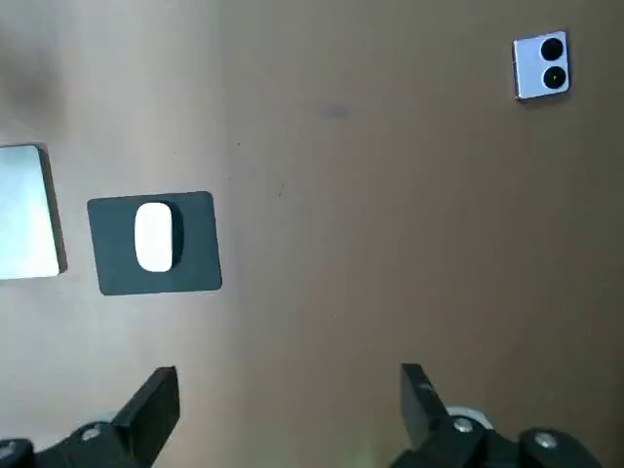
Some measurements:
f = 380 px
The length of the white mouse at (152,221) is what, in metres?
Maybe 0.109 m.
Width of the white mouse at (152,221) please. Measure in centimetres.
Close to 6.1 cm.
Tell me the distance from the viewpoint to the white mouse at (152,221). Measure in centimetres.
About 59.3 cm.
